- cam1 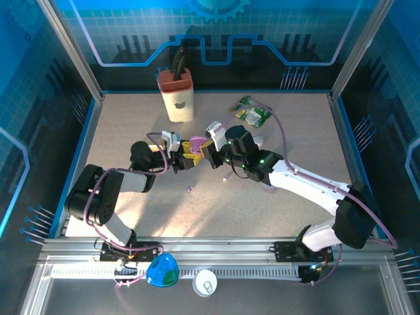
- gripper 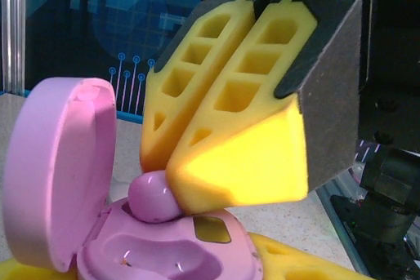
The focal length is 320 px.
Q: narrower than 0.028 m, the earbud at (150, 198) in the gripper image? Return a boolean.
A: True
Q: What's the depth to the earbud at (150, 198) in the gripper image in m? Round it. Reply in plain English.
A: It's roughly 0.08 m from the lens.
